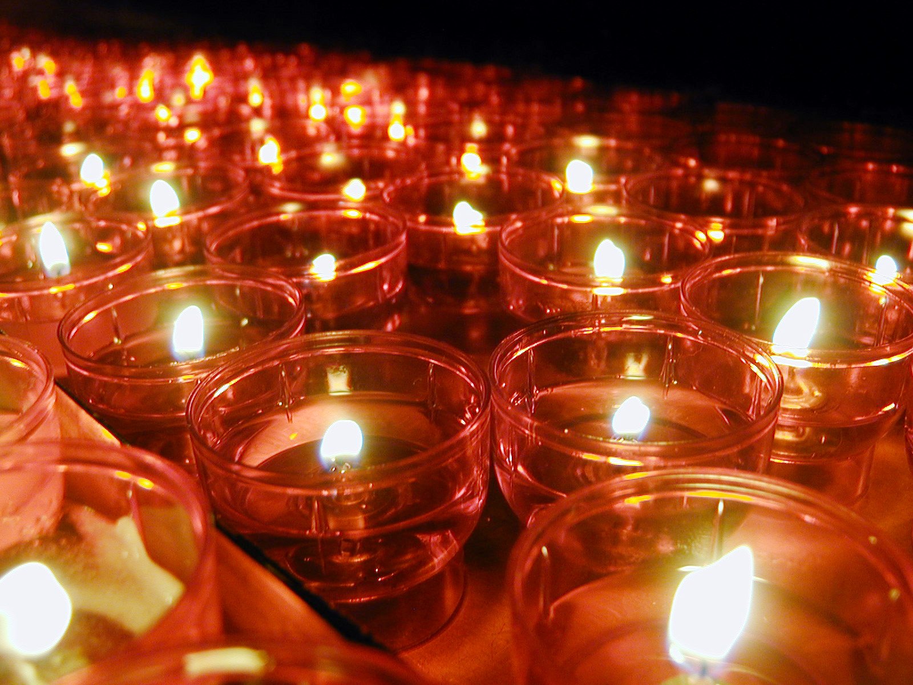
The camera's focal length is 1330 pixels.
Query: Is the red glass candle holder near (351, 468) small enough across to fit a 0.1 m opening?
[a] No
[b] Yes
Result: b
Query: Which would be longer on a tape measure, the yellow flame near (711, 610) or the cup rim near (334, 345)?
[a] the yellow flame
[b] the cup rim
Result: b
Query: Which has more distance from the camera: the yellow flame near (711, 610) or the cup rim near (334, 345)?
[a] the yellow flame
[b] the cup rim
Result: b
Query: Looking at the picture, what's the actual width of the yellow flame near (711, 610)?
Result: 0.013 m
Query: Please tell me the depth of the red glass candle holder near (351, 468) as seen from the camera.
[a] 0.105 m
[b] 0.258 m
[c] 0.165 m
Result: b
